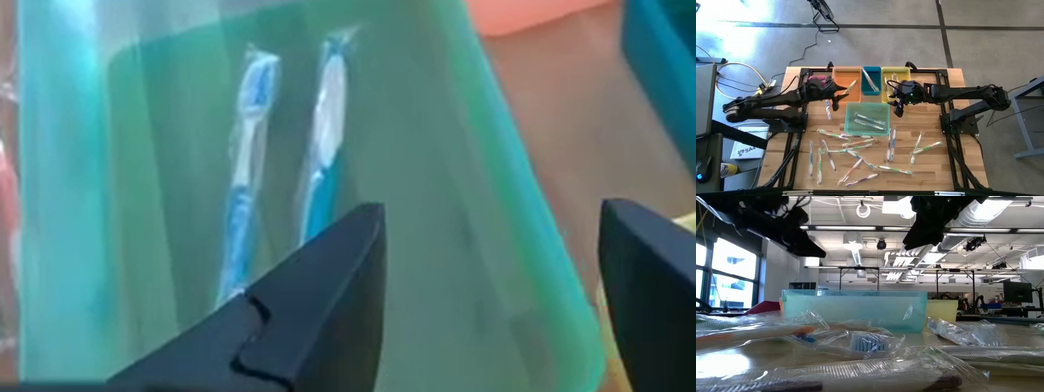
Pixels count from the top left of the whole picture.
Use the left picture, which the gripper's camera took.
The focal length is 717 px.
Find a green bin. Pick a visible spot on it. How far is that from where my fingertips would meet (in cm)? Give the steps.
Where the fingertips would meet: at (506, 224), depth ≈ 10.9 cm
Green bin: at (272, 150), depth ≈ 33.8 cm
Ahead = object depth - fingertip depth = 33.8 - 10.9 = 22.9 cm
Right of the fingertips ≈ -8.9 cm
Down from the fingertips ≈ 0.4 cm
Distance = √(ahead² + right² + down²) = √(22.9² + (-8.9)² + 0.4²) = 24.6 cm
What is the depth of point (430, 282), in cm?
30.0
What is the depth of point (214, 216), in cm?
32.3
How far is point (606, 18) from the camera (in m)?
0.365
